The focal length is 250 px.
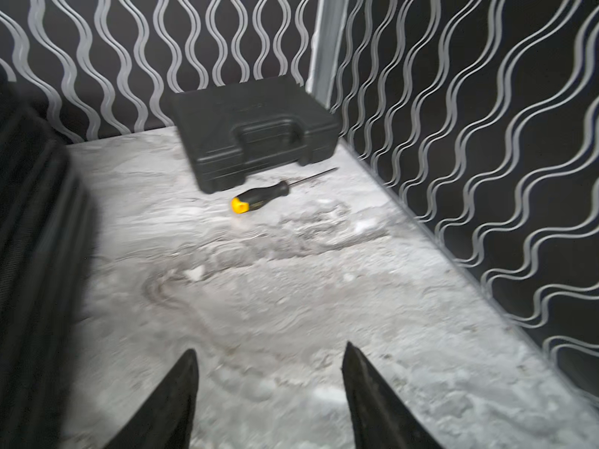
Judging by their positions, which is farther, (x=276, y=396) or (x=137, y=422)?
(x=276, y=396)

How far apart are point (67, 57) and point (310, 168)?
0.411 m

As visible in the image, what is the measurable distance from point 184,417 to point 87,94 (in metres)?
0.528

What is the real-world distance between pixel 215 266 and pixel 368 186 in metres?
0.267

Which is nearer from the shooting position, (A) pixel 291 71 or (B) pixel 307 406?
(B) pixel 307 406

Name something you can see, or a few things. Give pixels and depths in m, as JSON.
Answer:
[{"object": "suitcase", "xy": [261, 124], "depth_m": 0.379}, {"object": "yellow-capped screwdriver", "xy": [261, 194], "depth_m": 0.341}]

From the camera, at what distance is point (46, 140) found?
0.261 meters

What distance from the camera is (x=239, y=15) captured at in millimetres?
432

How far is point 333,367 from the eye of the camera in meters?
0.242

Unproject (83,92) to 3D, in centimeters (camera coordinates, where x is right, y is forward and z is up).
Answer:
(-36.3, 38.8, 20.7)

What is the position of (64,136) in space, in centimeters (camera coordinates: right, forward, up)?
(-41.7, 40.7, 14.7)

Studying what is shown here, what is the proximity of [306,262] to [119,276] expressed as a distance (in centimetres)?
21.6

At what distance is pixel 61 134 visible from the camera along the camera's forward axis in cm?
40.3

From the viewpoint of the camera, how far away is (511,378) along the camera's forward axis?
10.34 inches

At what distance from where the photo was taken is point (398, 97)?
403 mm

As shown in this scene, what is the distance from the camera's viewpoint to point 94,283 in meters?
0.261

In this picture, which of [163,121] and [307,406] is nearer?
[307,406]

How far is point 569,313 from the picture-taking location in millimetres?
276
